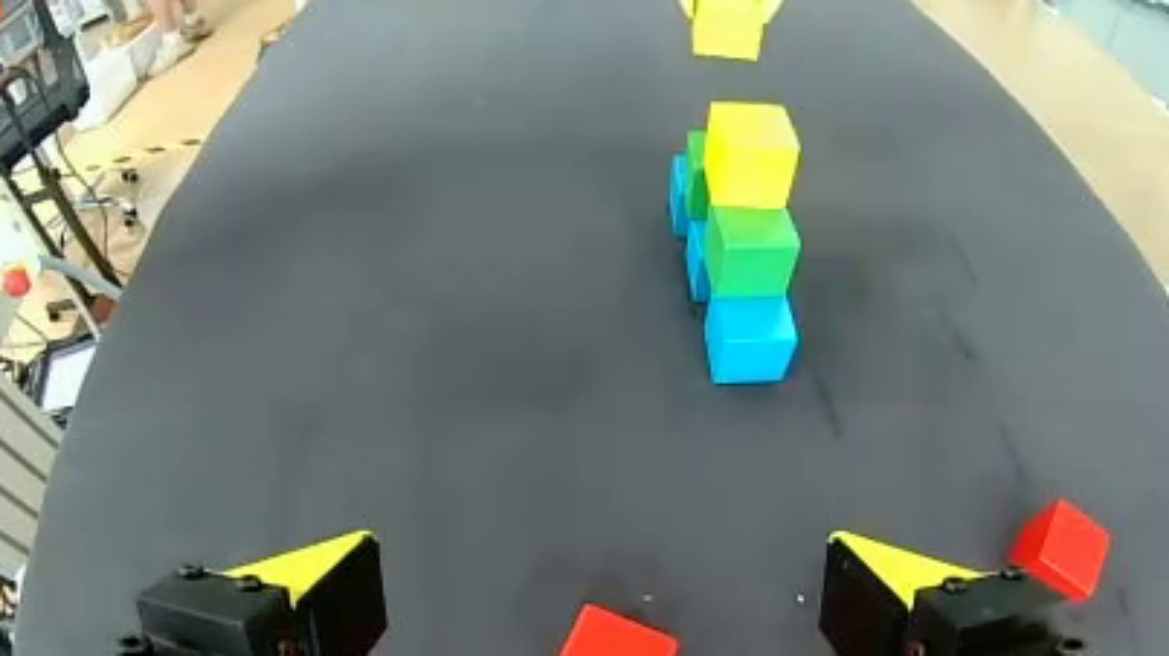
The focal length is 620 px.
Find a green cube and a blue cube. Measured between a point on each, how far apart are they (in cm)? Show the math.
Green cube: pixel (752, 245), depth ≈ 22.4 cm
Blue cube: pixel (752, 335), depth ≈ 23.5 cm
Gap across the image ≈ 3.4 cm
Depth gap = 23.5 − 22.4 = 1.1 cm
Distance = √(gap across the image² + depth gap²) = √(3.4² + 1.1²) = 3.6 cm
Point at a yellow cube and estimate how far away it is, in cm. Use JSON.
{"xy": [752, 146], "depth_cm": 21.4}
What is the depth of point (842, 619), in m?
0.094
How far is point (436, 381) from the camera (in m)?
0.253
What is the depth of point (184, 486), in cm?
21.4
